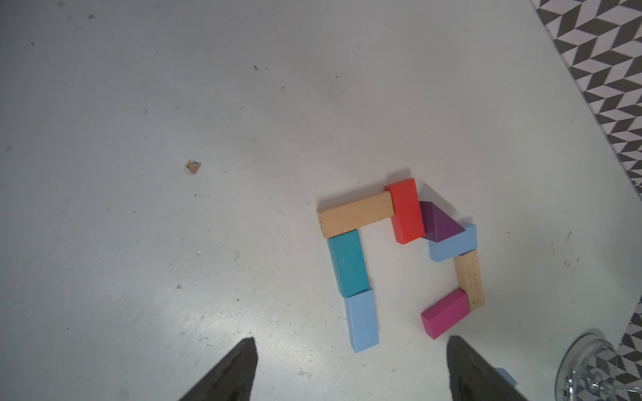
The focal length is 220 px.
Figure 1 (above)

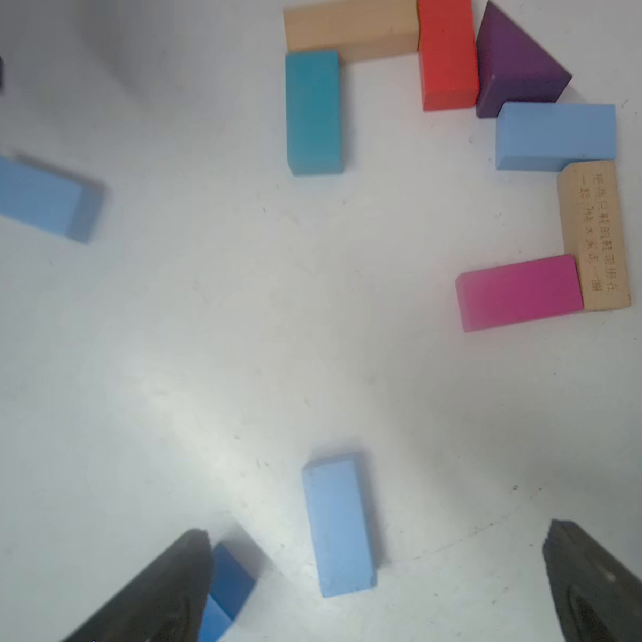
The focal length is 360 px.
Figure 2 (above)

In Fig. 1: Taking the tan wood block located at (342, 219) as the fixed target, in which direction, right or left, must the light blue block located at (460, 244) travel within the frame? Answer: Left
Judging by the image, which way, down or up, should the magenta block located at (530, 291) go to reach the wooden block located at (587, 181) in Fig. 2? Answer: Up
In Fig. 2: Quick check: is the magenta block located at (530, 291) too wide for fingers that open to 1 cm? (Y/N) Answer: Y
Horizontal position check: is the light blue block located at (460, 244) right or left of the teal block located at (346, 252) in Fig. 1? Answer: Right
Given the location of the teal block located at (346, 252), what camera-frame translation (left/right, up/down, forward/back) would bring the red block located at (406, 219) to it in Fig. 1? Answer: Left 6.5 cm, down 3.1 cm and back 1.8 cm
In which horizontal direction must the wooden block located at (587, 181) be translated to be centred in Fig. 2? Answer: Left
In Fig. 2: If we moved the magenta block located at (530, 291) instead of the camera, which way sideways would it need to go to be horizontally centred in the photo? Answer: Left
